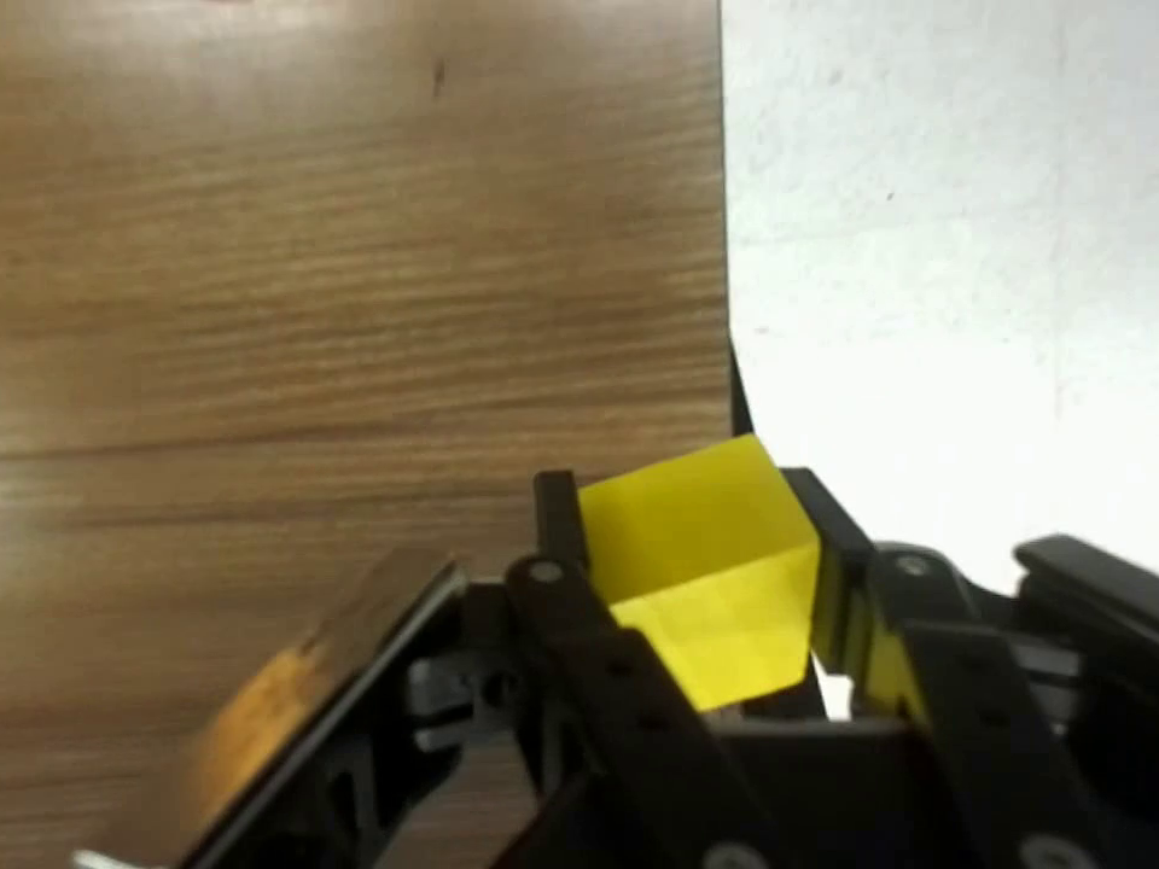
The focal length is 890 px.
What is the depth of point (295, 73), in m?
0.233
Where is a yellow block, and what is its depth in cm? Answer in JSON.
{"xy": [702, 535], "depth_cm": 14.7}
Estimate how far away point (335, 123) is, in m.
0.236
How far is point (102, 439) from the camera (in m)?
0.265
